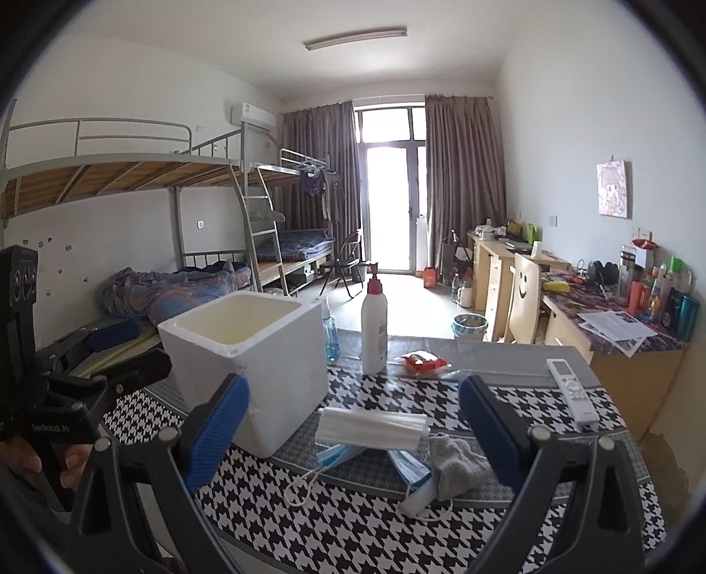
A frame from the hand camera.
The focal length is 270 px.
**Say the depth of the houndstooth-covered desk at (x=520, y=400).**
approximately 1.2 ft

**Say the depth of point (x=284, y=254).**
approximately 10.5 ft

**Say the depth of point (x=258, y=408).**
approximately 0.9 ft

